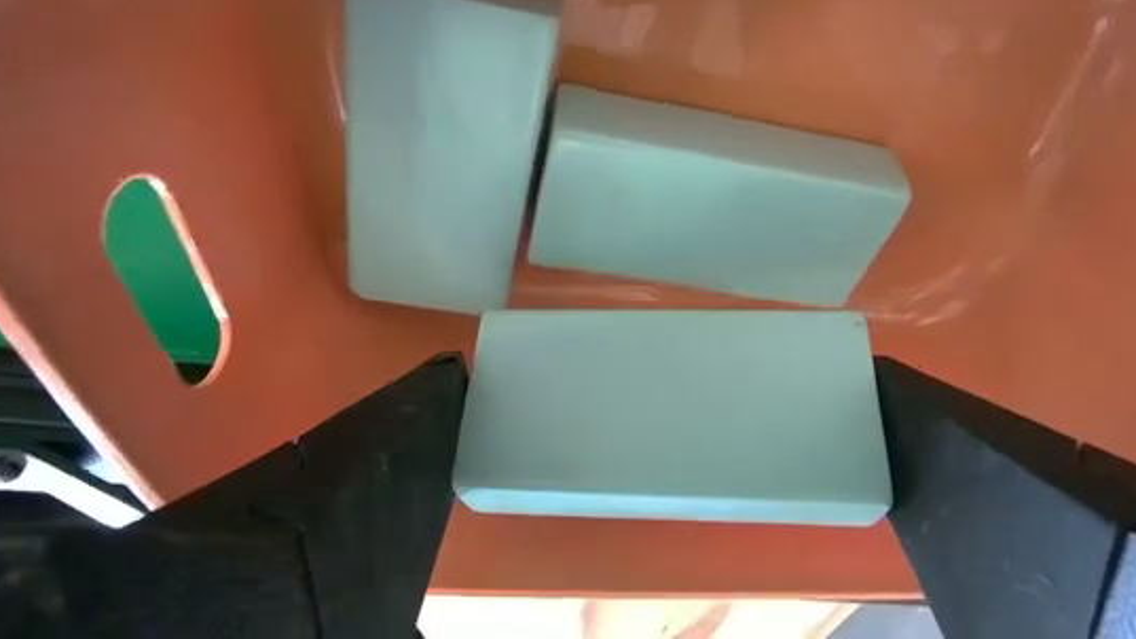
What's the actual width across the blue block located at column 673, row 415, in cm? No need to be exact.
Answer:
3 cm.
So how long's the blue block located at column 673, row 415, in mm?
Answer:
59 mm.
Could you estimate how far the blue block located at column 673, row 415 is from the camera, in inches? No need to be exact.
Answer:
4 in.
